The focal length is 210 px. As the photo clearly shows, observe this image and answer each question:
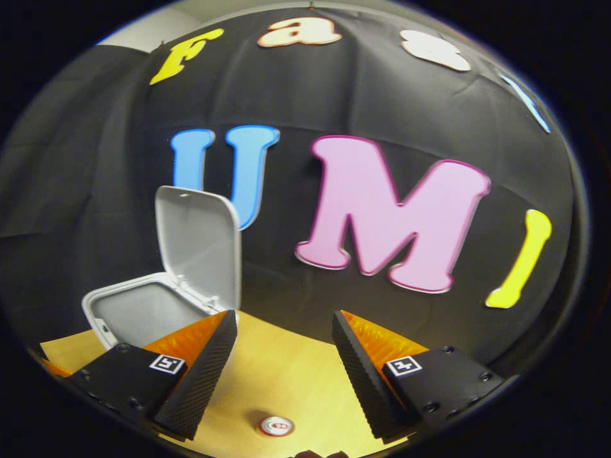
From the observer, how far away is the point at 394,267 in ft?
1.180

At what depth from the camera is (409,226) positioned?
0.332 metres

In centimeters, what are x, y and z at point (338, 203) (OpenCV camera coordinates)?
(6.0, -5.3, 36.0)

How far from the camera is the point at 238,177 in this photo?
0.398m

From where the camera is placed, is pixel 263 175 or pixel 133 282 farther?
pixel 263 175

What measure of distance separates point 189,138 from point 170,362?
0.491 metres

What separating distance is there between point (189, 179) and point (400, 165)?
1.483 ft

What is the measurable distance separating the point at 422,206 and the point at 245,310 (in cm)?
57.1

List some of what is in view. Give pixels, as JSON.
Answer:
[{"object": "open bin", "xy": [149, 312]}]

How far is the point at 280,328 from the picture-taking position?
563 mm

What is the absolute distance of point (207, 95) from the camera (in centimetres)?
33.5

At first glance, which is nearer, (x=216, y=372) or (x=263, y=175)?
(x=216, y=372)

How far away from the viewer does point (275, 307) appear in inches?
19.59

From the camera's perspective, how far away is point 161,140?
0.353 metres

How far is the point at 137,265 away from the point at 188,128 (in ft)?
1.680

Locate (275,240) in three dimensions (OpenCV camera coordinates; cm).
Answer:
(-6.2, 2.8, 42.2)

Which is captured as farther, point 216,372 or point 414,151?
point 414,151

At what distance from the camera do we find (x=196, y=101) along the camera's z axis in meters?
0.334
